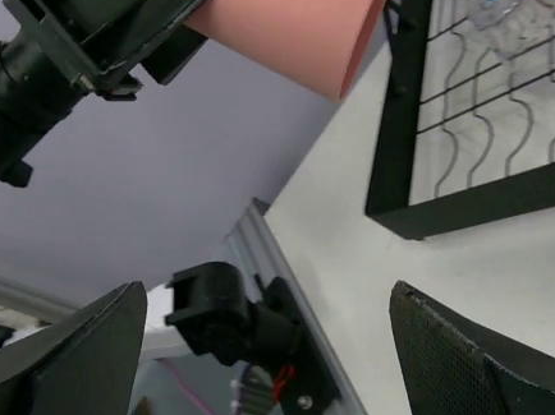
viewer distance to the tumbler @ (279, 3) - 28.7 centimeters
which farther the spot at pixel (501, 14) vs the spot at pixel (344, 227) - the spot at pixel (344, 227)
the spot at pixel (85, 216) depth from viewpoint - 74.0 centimeters
